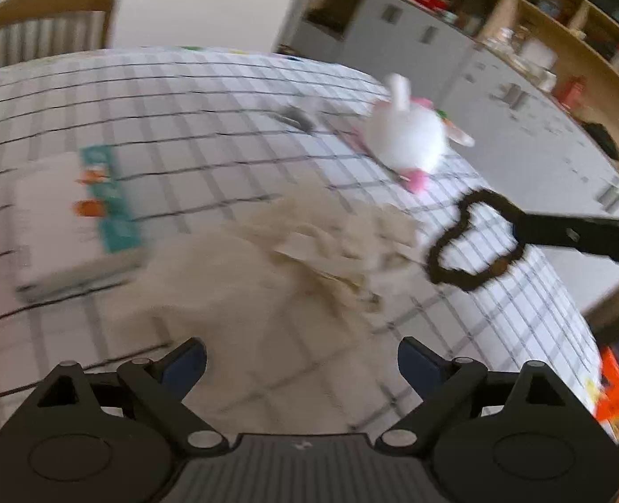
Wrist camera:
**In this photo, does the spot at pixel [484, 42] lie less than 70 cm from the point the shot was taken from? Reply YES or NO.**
NO.

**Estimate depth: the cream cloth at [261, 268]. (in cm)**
Its depth is about 22.7 cm.

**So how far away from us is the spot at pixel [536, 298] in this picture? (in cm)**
36.6 cm.

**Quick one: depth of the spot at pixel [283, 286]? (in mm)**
Maybe 225 mm.

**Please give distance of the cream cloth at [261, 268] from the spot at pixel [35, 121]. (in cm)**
approx 28.3 cm

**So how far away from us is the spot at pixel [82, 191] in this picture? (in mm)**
Around 183 mm.

